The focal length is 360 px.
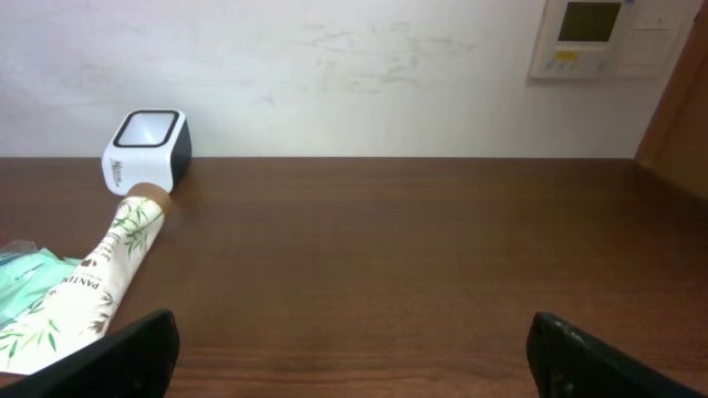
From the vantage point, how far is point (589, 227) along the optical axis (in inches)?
18.16

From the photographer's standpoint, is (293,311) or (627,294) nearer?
(293,311)

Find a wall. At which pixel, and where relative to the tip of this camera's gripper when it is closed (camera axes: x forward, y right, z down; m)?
(354, 76), offset (0.483, 0.006, -0.230)

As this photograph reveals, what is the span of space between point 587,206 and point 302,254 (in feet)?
1.36

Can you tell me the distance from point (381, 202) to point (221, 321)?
263 mm

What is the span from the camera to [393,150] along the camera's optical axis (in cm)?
64.5

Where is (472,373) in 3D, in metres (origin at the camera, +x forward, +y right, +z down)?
(0.273, 0.094, 0.135)

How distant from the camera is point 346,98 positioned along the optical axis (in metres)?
0.59

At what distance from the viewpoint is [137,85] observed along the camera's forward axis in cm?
56.4

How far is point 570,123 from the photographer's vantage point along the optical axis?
25.19 inches

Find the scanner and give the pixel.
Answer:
[146, 149]

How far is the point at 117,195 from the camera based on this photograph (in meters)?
0.50

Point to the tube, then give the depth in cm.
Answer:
(100, 281), 30.1 cm

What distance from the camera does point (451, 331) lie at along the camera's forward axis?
308mm

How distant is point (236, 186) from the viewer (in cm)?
52.9

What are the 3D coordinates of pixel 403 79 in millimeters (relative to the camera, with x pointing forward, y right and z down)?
(585, 85, -193)

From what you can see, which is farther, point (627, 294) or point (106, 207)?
point (106, 207)

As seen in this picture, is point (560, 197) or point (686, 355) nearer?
point (686, 355)

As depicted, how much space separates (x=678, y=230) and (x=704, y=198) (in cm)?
14.7

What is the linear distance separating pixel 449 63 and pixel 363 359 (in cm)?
47.8
